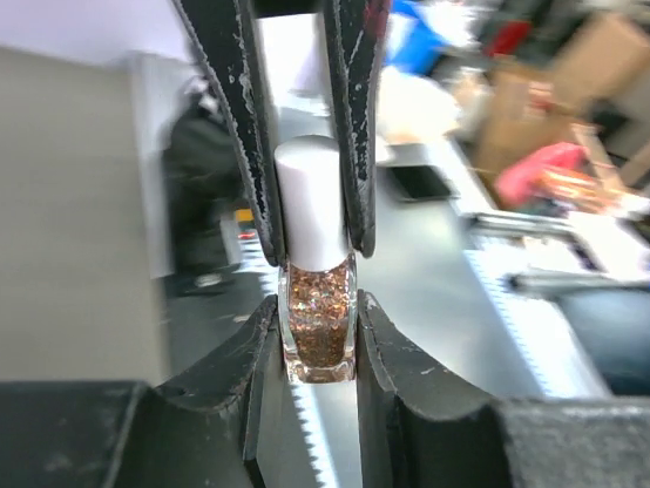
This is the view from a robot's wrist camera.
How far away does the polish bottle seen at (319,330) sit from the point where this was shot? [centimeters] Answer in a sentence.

In this image, the depth of the polish bottle seen at (319,330) is roughly 11.7 cm.

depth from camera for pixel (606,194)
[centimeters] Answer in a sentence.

Pixel (606,194) sits 222.0 cm from the camera.

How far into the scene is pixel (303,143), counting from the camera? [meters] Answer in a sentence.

Pixel (303,143) is at a depth of 0.104 m.

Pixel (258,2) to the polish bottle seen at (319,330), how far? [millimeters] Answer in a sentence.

The Euclidean distance from pixel (258,2) to the polish bottle seen at (319,330) measures 97 mm.

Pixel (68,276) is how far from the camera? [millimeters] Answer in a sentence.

The camera is separated from pixel (68,276) by 404 mm.

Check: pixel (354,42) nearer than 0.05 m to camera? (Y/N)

N

